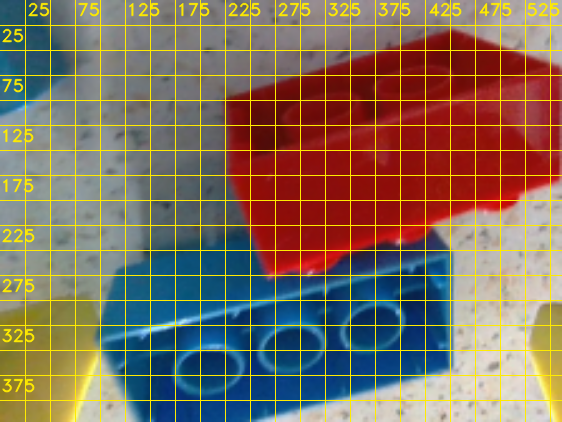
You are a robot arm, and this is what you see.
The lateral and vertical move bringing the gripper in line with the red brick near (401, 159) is one centimetre to the right and four centimetres up.
